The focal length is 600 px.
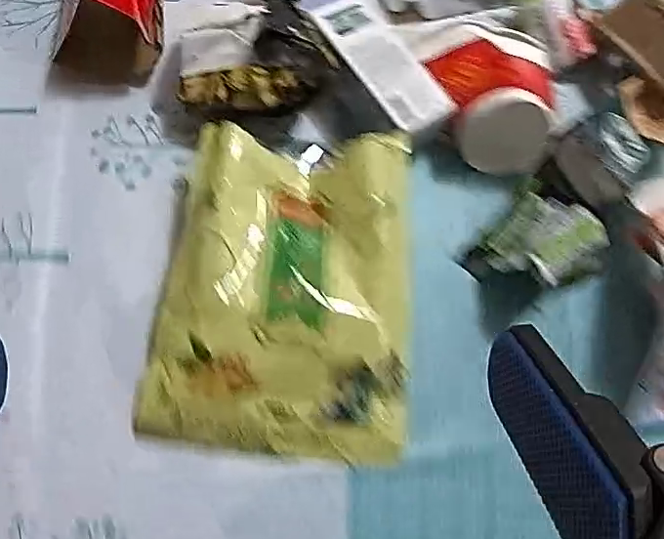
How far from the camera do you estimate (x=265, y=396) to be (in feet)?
0.793

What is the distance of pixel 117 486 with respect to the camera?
22.9 centimetres

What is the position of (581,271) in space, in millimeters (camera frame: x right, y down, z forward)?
(132, 5, 300)

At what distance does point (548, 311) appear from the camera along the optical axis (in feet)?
0.973

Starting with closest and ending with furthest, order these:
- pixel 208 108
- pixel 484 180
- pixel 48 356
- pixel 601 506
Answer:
1. pixel 601 506
2. pixel 48 356
3. pixel 208 108
4. pixel 484 180

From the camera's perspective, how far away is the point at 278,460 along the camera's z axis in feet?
0.813

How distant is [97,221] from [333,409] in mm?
136

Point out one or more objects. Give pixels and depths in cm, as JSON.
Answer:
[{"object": "red carton", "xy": [112, 2], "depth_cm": 24.4}, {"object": "red-white cup", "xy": [493, 100], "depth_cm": 27.6}, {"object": "yellow-green bag", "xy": [288, 310], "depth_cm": 24.3}]

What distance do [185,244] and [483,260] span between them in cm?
14.4

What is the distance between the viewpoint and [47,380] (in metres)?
0.235

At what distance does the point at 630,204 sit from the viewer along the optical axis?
0.986 feet

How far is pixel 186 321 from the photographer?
0.237 m

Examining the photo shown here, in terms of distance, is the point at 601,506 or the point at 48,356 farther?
the point at 48,356

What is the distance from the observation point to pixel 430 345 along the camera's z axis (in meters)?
0.278

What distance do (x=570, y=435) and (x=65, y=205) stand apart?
24.2cm

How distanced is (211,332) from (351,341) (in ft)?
0.186

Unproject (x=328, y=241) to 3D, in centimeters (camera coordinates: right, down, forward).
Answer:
(-0.1, -1.2, 25.8)
